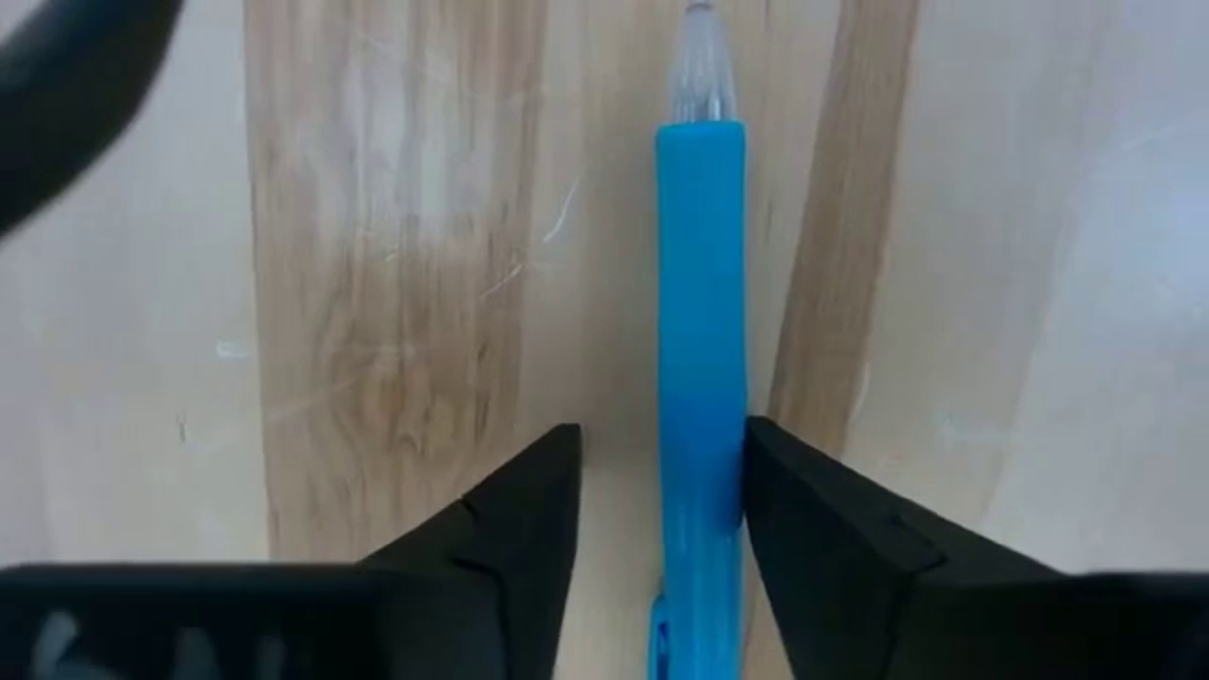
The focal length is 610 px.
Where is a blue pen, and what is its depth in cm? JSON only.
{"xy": [703, 340], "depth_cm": 8.7}
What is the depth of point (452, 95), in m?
0.087
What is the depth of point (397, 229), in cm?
9.4
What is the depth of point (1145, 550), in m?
0.106
